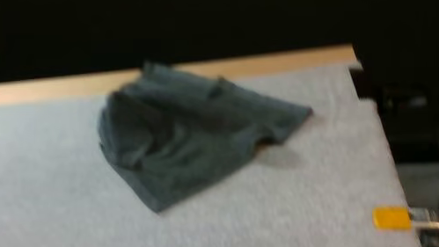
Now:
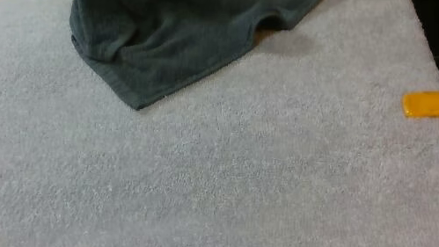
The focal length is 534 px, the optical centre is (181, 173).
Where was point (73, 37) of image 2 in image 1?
[101, 144]
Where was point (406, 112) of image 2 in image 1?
[375, 224]
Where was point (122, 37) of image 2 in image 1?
[143, 147]
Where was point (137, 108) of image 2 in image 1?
[157, 211]
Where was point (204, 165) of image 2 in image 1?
out of view
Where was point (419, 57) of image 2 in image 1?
[386, 175]
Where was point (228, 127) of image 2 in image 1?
[232, 232]
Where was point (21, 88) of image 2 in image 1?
[58, 189]
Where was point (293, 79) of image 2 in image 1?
[284, 190]
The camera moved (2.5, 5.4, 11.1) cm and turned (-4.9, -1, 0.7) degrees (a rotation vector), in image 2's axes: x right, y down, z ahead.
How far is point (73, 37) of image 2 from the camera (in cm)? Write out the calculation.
Match in image 1: (101, 144)
Lens distortion: small
Without the rotation = (101, 144) rotated by (4.9, 1, -0.7) degrees = (109, 99)
Parallax in y = 99 - 37 = 62 px
Pixels from centre = 99 - 173 = -74 px
Depth = (focal length · move down - pixels from centre · move ahead) / parallax = (534 · 5.4 - (-74) · 11.1) / 62 = (2883.6 - (-821.4)) / 62 = 3705 / 62 = 59.8 cm
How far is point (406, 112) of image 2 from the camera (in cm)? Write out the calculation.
Match in image 1: (375, 224)
Lens distortion: small
Without the rotation = (375, 224) rotated by (4.9, 1, -0.7) degrees = (385, 176)
Parallax in y = 176 - 112 = 64 px
Pixels from centre = 176 - 173 = 3 px
Depth = (focal length · move down - pixels from centre · move ahead) / parallax = (534 · 5.4 - 3 · 11.1) / 64 = (2883.6 - 33.3) / 64 = 2850.3 / 64 = 44.5 cm
